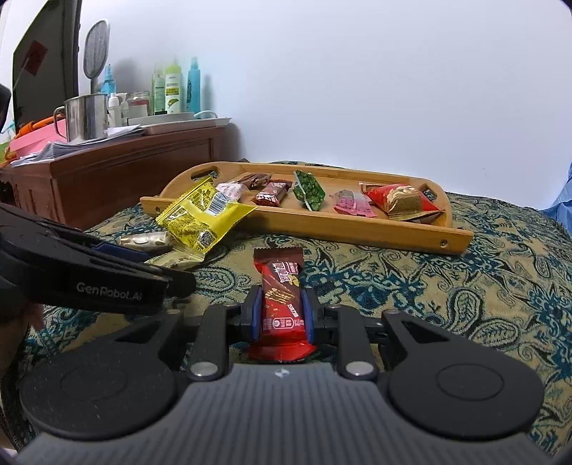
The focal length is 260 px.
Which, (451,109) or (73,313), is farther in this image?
(451,109)

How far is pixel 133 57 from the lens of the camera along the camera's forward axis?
0.754m

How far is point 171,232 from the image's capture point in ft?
0.803

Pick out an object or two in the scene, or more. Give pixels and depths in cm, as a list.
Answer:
- red wafer bar [281, 304]: 13.4 cm

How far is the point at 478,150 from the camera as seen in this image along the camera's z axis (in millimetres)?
498

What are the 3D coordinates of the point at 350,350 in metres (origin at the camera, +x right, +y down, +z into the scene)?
(0.018, 0.033, 0.066)

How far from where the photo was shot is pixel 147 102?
0.654 meters

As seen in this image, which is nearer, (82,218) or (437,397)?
(437,397)

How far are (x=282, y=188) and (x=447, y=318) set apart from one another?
25.3 cm

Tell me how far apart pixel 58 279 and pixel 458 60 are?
743 millimetres

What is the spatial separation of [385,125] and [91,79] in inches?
39.56

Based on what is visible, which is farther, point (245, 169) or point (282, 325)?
point (245, 169)

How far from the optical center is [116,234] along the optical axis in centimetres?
28.2

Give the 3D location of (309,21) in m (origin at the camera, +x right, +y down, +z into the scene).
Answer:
(0.067, -0.527, 0.531)

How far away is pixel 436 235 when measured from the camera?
0.217 meters

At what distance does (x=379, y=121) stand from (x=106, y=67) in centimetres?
74.2

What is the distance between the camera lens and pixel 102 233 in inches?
11.36

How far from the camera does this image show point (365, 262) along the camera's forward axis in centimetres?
21.7
